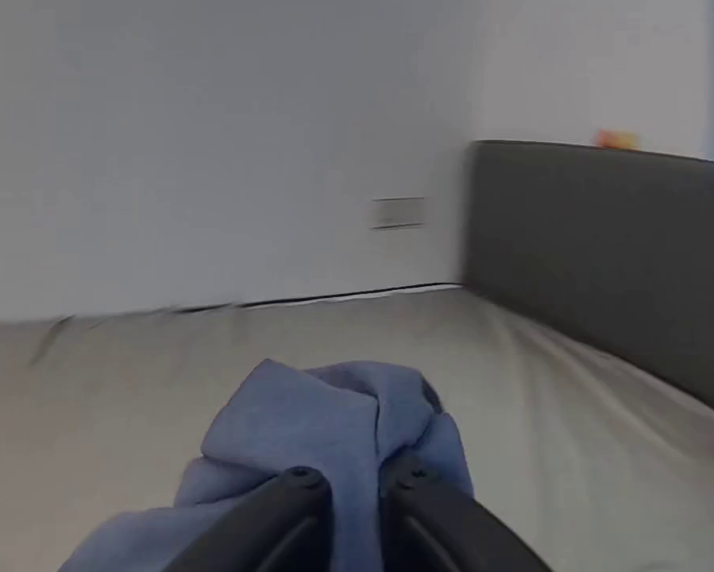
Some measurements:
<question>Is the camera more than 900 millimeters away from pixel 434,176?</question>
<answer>yes</answer>
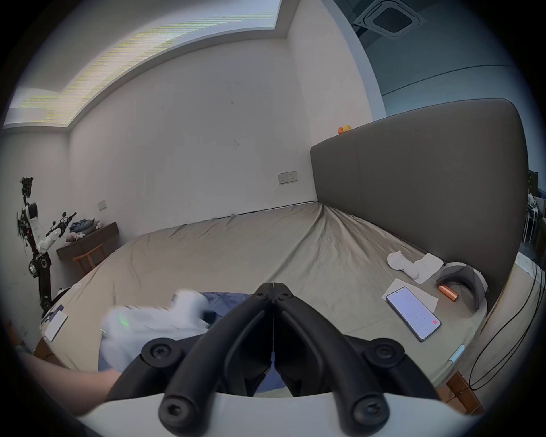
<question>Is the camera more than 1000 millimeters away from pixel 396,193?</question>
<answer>no</answer>
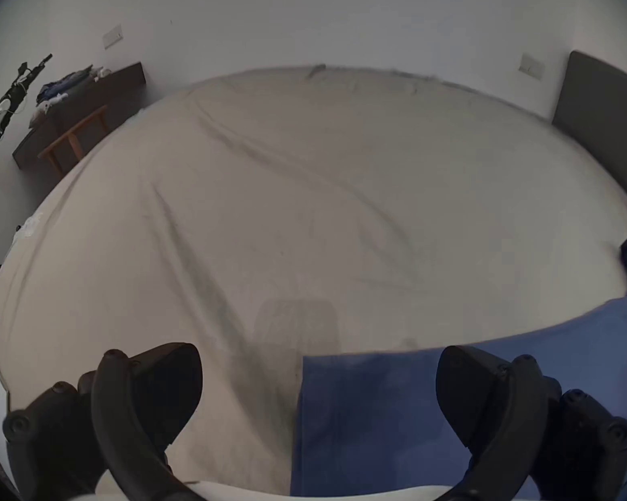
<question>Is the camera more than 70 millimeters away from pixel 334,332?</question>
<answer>yes</answer>
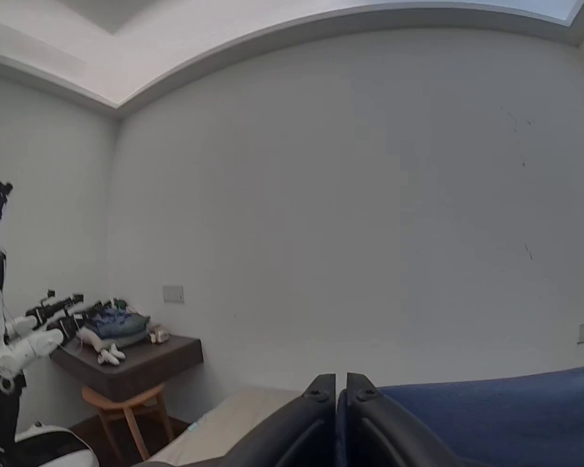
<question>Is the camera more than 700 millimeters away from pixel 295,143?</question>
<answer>yes</answer>
